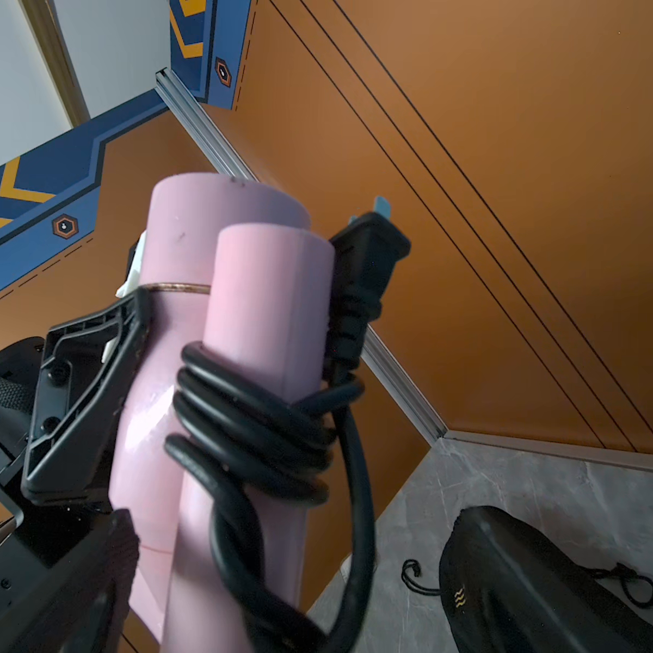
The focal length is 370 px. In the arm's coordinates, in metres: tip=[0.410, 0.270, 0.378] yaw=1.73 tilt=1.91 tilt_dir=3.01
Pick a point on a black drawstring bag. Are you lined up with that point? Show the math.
Black drawstring bag: pixel (523, 602)
Spot straight below the gripper: (298, 527)
Gap right in the image ≈ 0.034 m
Gap up in the image ≈ -0.029 m
Image right, in the arm's axes = (cos(yaw), sin(yaw)) = (cos(1.73), sin(1.73)) = (-0.159, 0.987)
Image up, in the arm's axes = (-sin(yaw), cos(yaw)) = (-0.987, -0.159)
Move = gap right · image right + gap up · image up = 0.034 · (-0.159, 0.987) + (-0.029) · (-0.987, -0.159) = (0.023, 0.038) m
New position = tip + move = (0.410, 0.270) + (0.023, 0.038) = (0.433, 0.308) m
Distance to move = √(0.023² + 0.038²) = 0.044 m
Lined up (within 0.02 m)? 0.044 ≥ 0.02, so no
